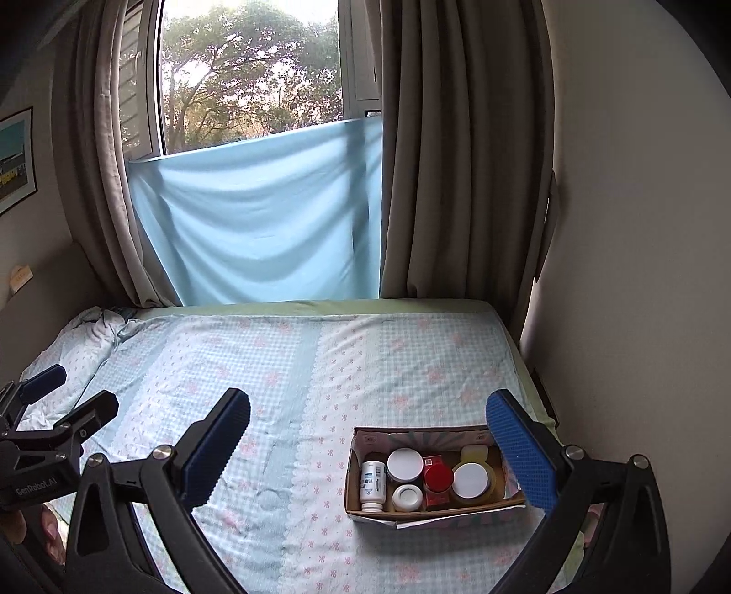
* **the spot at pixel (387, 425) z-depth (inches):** 23.8
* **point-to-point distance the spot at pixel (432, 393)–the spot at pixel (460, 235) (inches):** 20.8
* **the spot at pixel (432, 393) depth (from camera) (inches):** 26.1
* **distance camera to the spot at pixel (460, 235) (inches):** 34.6
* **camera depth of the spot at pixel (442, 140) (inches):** 27.0
